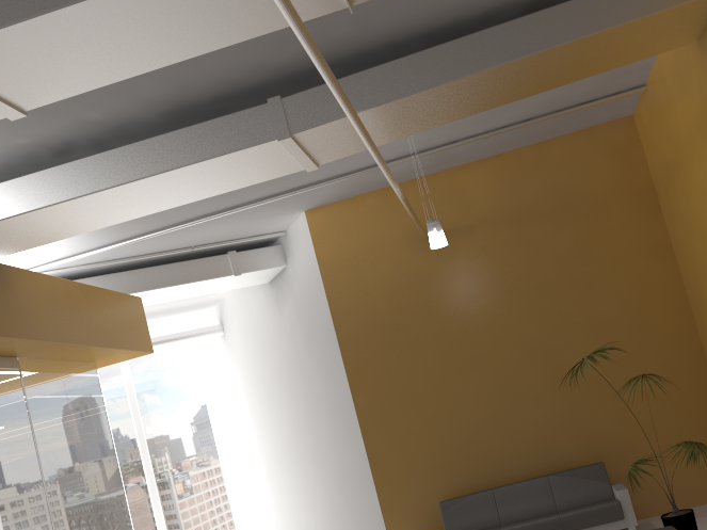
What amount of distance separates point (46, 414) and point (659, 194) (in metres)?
7.07

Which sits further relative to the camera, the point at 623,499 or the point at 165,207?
the point at 623,499

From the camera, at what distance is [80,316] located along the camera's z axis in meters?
9.71

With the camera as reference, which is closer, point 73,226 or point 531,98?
point 73,226

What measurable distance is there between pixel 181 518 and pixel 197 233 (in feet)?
28.3

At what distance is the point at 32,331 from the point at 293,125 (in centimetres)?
333

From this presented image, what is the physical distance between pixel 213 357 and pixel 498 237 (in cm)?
796

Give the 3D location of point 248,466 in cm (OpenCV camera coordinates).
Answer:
(-184, 355, 1654)

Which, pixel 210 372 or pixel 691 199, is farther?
pixel 210 372

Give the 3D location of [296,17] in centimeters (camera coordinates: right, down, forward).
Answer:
(-27, -120, 467)

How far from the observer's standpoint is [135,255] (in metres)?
11.6

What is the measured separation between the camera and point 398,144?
984 cm

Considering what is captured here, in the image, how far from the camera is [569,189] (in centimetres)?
1108

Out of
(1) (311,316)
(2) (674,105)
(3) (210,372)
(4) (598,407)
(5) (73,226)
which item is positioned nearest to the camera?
(5) (73,226)

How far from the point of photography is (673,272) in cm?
1075

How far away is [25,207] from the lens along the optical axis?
743cm

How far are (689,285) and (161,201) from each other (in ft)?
19.4

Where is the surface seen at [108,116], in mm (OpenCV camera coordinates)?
(-1840, -1108, 7198)

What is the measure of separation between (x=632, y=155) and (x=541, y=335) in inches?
92.3

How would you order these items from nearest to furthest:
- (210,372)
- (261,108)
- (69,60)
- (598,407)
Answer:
(69,60) → (261,108) → (598,407) → (210,372)

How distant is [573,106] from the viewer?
10091mm

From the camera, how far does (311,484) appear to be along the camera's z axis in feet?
43.6

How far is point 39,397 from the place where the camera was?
942 cm
